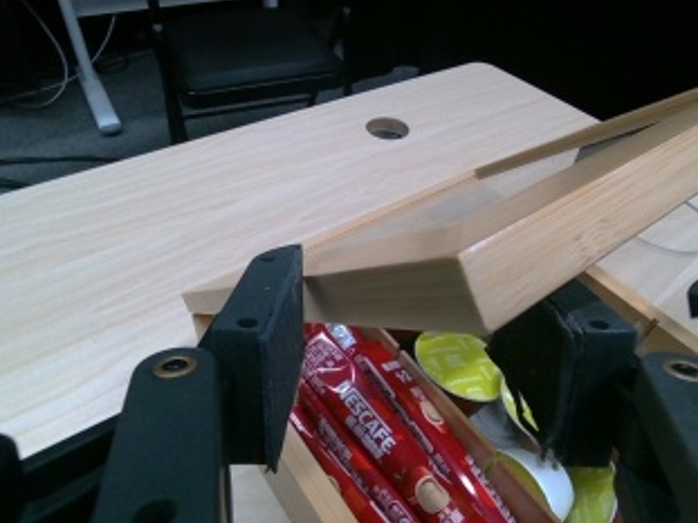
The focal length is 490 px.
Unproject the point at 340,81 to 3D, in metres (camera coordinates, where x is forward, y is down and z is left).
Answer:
(1.174, -0.432, 0.021)

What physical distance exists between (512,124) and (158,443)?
1.976 feet

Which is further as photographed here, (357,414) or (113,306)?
(113,306)

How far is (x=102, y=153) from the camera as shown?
1583mm

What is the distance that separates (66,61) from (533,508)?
2.188m

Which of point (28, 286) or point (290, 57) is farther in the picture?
point (290, 57)

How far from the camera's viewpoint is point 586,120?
0.604m

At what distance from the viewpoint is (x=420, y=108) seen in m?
0.598

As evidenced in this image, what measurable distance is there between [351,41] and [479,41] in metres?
0.456

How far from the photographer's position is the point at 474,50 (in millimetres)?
1514

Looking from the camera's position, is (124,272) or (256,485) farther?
(124,272)

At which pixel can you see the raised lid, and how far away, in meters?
(580, 205), 0.082 meters

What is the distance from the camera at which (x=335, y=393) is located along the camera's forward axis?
0.229 meters

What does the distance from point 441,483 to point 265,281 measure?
6.10 inches

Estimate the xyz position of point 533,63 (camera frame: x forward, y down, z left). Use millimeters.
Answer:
(1292, -531, -495)

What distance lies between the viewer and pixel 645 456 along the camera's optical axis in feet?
0.208

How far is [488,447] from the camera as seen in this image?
0.218m

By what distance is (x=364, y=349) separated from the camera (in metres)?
0.248
